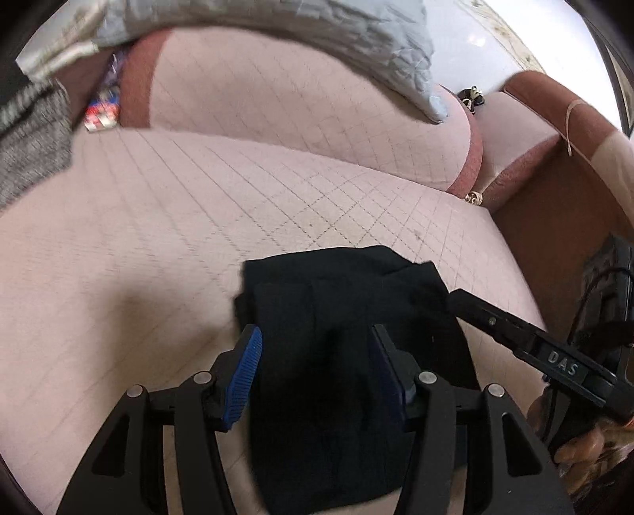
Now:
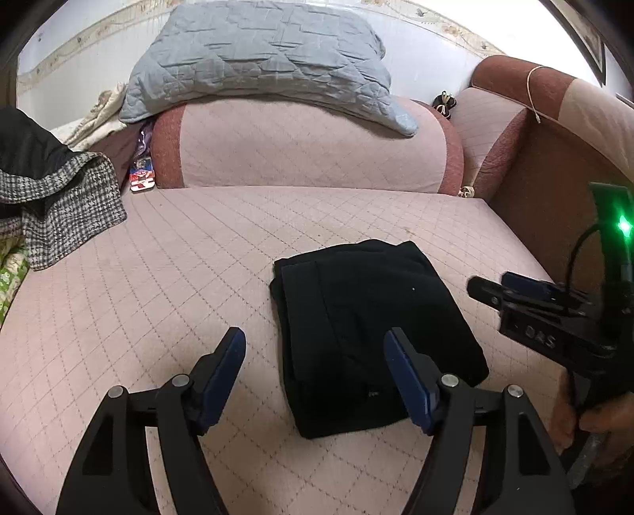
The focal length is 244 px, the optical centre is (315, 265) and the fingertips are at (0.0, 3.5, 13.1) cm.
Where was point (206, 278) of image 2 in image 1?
[144, 272]
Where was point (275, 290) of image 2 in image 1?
[239, 307]
